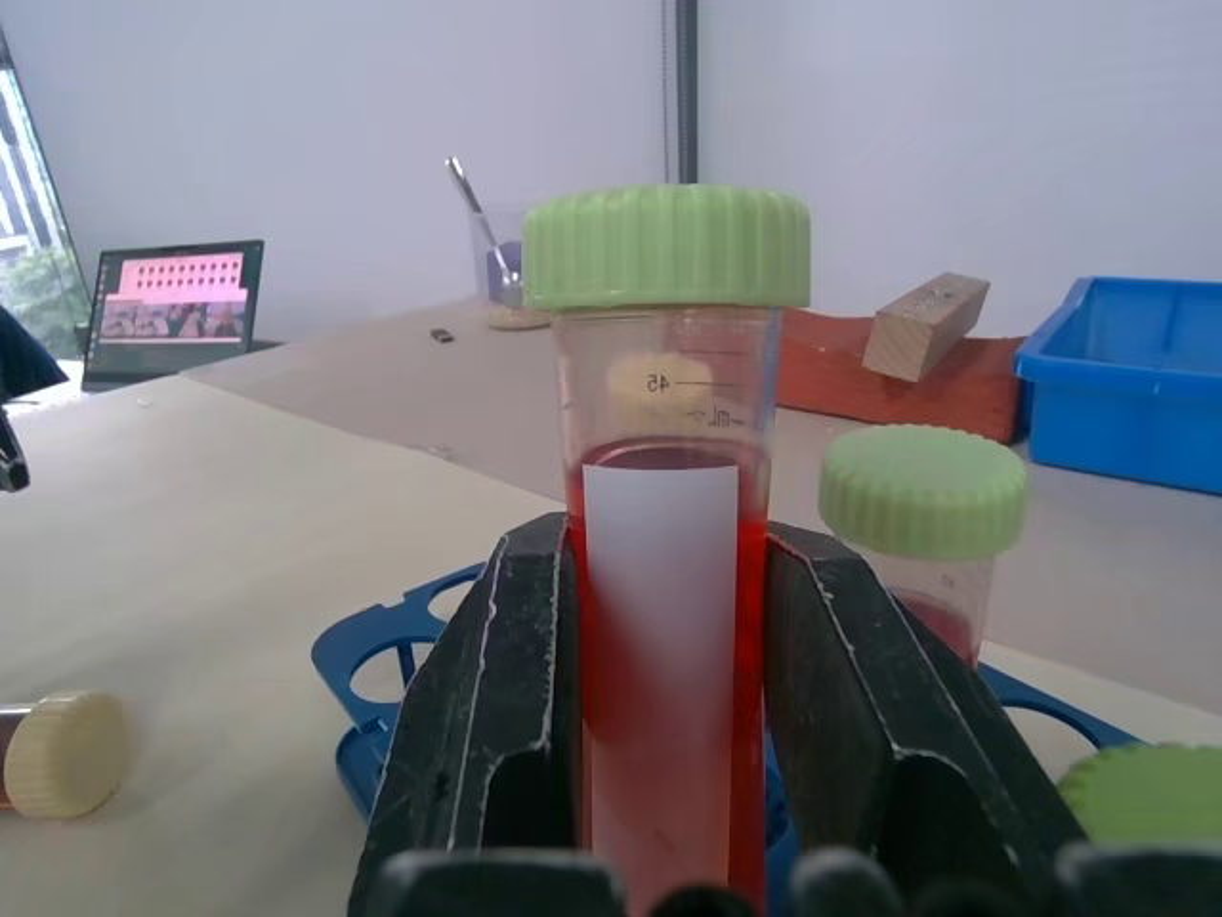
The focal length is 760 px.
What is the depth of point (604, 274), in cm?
7.1
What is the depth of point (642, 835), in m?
0.085
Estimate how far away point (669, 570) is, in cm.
7.8
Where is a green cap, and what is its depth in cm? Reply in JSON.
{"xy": [642, 243], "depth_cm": 6.9}
